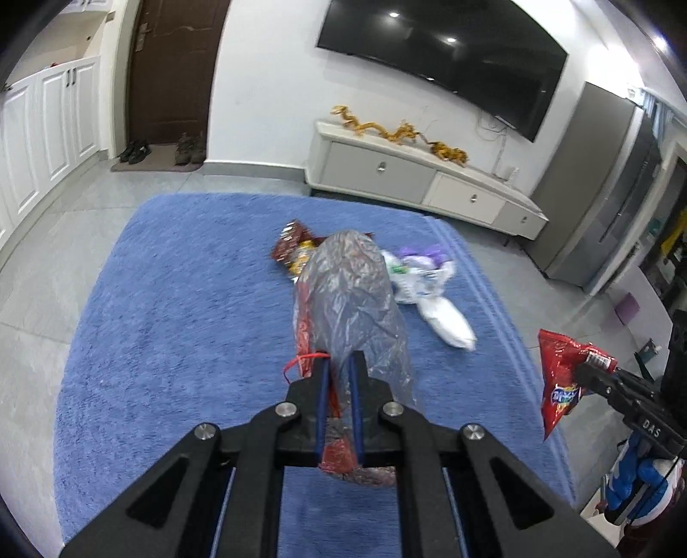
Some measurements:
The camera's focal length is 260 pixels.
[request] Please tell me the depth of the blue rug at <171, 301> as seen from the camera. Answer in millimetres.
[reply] about 244 mm
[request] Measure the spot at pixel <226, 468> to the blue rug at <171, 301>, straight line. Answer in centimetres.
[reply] about 23.9 cm
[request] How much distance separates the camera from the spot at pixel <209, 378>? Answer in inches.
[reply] about 8.1 in
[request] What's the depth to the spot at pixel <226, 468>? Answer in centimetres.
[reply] about 6.1 cm
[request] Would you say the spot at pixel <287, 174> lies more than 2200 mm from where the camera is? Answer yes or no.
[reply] no
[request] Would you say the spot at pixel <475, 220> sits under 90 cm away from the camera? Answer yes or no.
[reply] no
